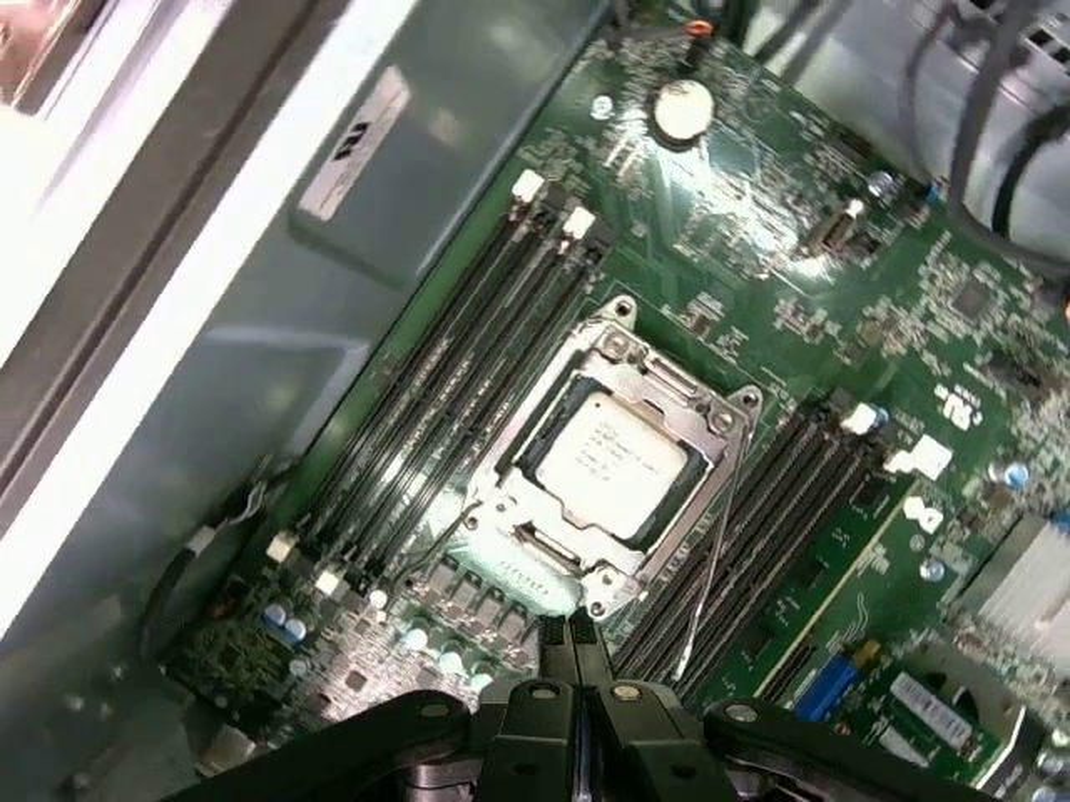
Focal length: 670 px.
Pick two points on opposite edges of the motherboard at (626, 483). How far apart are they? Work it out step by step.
Real size ≈ 23.1 cm
Endpoints: (394, 327), (1036, 759)
Apparent size = sqrt((1036 - 394)^2 + (759 - 327)^2) = 774 px
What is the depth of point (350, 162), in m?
0.126
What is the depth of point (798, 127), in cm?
23.0
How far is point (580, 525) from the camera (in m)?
0.235
